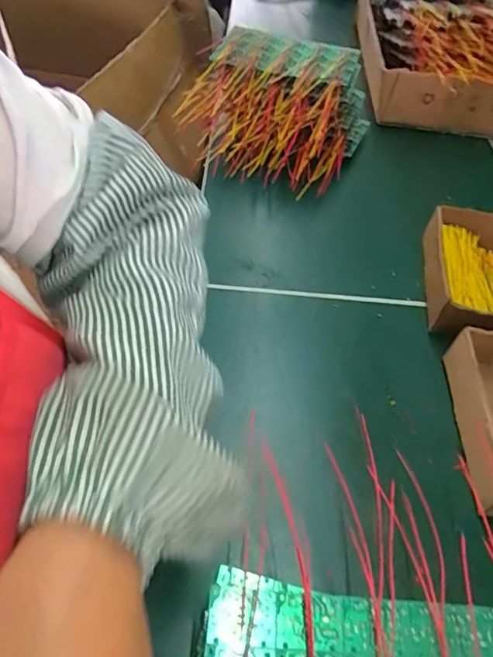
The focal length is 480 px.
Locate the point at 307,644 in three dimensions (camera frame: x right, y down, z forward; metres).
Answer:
(0.031, 0.159, 0.240)

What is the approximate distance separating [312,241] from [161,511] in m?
0.386

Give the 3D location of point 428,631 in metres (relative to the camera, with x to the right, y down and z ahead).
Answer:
(0.094, 0.157, 0.248)

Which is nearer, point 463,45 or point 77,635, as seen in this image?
point 77,635

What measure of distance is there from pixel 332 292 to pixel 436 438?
0.168m

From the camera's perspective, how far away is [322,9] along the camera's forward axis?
40.17 inches

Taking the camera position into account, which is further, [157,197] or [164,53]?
[164,53]

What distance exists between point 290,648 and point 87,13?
4.015 ft

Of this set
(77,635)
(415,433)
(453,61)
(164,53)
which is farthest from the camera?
(164,53)

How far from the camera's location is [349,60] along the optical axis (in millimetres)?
610

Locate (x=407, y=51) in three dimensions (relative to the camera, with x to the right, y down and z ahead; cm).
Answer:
(22.9, -39.5, 68.3)

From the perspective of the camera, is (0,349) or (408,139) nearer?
(0,349)

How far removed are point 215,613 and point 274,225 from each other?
39.4cm

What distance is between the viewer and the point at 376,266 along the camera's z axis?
0.500 meters

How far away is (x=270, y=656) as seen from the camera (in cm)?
23.5

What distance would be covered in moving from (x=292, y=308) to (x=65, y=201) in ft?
0.846

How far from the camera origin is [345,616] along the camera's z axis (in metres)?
0.249

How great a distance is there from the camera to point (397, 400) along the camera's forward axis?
1.322ft

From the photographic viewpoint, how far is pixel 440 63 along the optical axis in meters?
0.639

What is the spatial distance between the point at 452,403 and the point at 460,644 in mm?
195

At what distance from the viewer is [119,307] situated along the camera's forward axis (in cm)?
26.6

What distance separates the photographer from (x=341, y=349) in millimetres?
435

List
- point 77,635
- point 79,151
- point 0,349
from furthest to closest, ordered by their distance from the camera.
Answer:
point 79,151 > point 0,349 > point 77,635
